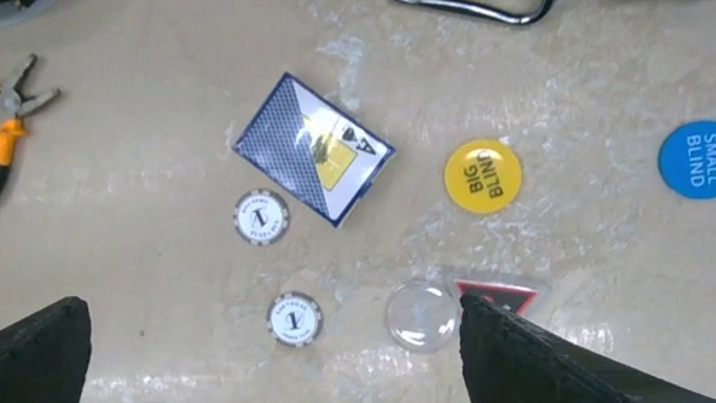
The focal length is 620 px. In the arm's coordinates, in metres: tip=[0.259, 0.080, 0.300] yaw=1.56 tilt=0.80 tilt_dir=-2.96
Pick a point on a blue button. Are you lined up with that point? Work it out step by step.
Blue button: at (702, 154)
Spot straight below the gripper: (356, 230)
Offset right in the image ≈ 0.219 m
Offset up in the image ≈ 0.052 m
Image right, in the arm's axes = (cos(yaw), sin(yaw)) = (cos(1.56), sin(1.56)) = (0.011, 1.000)
Image up, in the arm's axes = (-sin(yaw), cos(yaw)) = (-1.000, 0.011)
Move = offset right × image right + offset up × image up = 0.219 × (0.011, 1.000) + 0.052 × (-1.000, 0.011) = (-0.050, 0.220) m
Target = tip + move = (0.259, 0.080) + (-0.050, 0.220) = (0.209, 0.300) m
Length of the move = √((-0.050)² + 0.220²) = 0.226 m
Lined up (within 0.02 m)? 0.226 ≥ 0.02, so no
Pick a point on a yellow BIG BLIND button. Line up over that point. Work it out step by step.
Yellow BIG BLIND button: at (484, 175)
Spot straight below the gripper: (356, 230)
Offset right in the image ≈ 0.086 m
Offset up in the image ≈ 0.038 m
Image right, in the arm's axes = (cos(yaw), sin(yaw)) = (cos(1.56), sin(1.56)) = (0.011, 1.000)
Image up, in the arm's axes = (-sin(yaw), cos(yaw)) = (-1.000, 0.011)
Move = offset right × image right + offset up × image up = 0.086 × (0.011, 1.000) + 0.038 × (-1.000, 0.011) = (-0.037, 0.086) m
Target = tip + move = (0.259, 0.080) + (-0.037, 0.086) = (0.222, 0.166) m
Length of the move = √((-0.037)² + 0.086²) = 0.094 m
Already lined up (within 0.02 m)? 0.094 ≥ 0.02, so no
